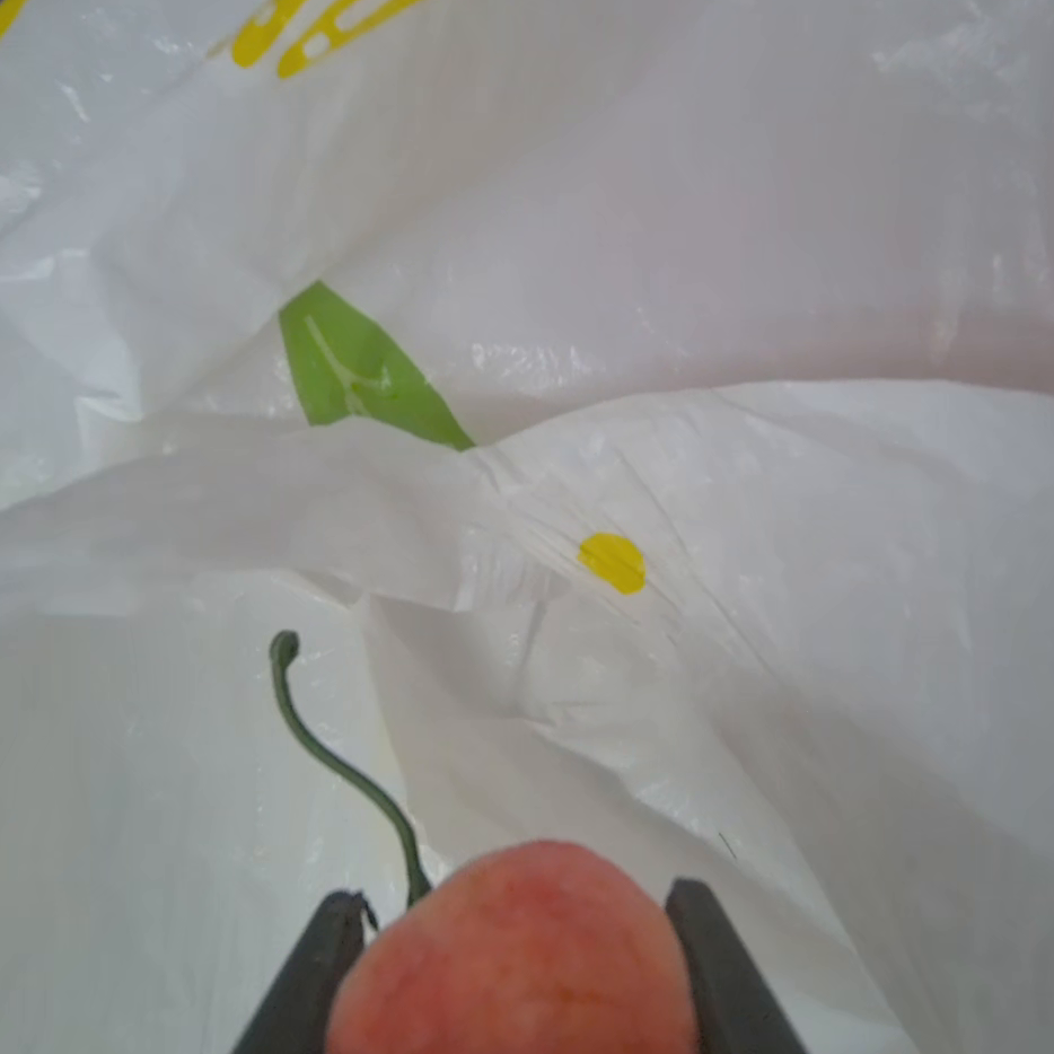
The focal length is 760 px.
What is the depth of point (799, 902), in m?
0.180
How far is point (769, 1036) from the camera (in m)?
0.067
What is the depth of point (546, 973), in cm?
6.8
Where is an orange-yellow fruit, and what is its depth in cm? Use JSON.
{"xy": [509, 1031], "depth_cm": 6.5}
